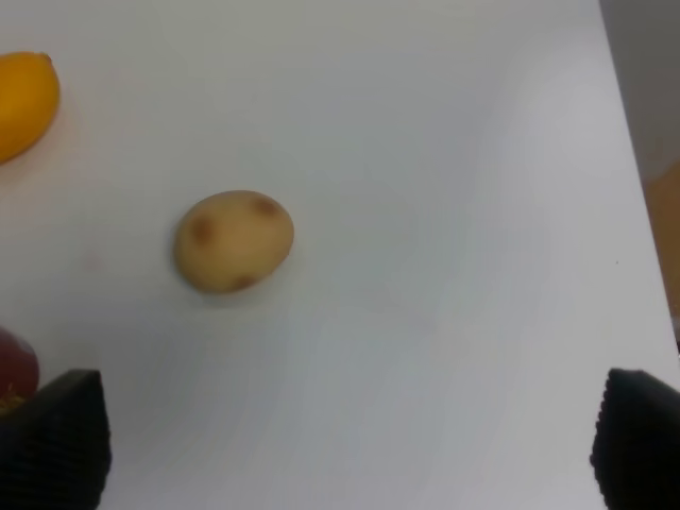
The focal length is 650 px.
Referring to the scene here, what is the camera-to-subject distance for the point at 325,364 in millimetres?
415

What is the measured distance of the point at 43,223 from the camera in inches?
17.45

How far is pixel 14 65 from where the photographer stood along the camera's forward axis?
427mm

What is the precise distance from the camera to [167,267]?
43.4 centimetres

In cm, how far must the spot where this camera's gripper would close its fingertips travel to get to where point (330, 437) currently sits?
29.0

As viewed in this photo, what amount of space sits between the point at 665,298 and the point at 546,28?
0.23m

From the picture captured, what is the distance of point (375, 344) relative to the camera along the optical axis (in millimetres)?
421

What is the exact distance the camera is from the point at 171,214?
1.473ft

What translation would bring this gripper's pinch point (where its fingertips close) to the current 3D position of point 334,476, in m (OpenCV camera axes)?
(-0.007, 0.103, 0.270)

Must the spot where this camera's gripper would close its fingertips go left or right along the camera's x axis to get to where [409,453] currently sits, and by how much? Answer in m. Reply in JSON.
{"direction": "right", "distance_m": 0.039}

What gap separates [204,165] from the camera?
1.523ft

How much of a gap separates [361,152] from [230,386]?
191 millimetres

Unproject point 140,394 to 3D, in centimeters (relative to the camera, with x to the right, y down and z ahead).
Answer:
(-12.5, 8.6, 40.4)

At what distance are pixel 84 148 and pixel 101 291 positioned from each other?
0.11 meters

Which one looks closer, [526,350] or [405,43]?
[526,350]

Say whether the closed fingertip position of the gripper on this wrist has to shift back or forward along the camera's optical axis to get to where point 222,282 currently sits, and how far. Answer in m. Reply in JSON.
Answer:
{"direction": "forward", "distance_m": 0.269}

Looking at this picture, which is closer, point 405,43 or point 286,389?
point 286,389

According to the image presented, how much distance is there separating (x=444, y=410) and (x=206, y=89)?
0.949ft

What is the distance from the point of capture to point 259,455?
393mm

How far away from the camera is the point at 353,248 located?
0.45 m

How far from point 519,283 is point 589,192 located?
90mm

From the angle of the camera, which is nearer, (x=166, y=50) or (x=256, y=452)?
(x=256, y=452)

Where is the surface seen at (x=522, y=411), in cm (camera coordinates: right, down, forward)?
(11.3, 9.8, 40.9)

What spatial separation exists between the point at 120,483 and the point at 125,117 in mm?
255

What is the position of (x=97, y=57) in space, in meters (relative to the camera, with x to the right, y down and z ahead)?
(-0.186, -0.151, 0.497)
